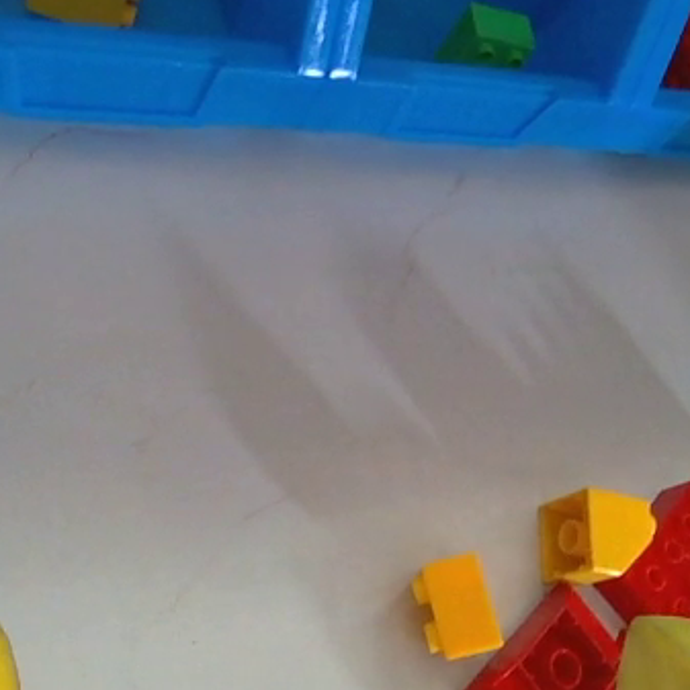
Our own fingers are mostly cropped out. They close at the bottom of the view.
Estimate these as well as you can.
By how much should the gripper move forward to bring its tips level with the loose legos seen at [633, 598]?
Approximately 0.167 m.

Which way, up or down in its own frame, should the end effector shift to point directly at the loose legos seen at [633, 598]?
Down.

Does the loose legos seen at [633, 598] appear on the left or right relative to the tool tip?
Right.

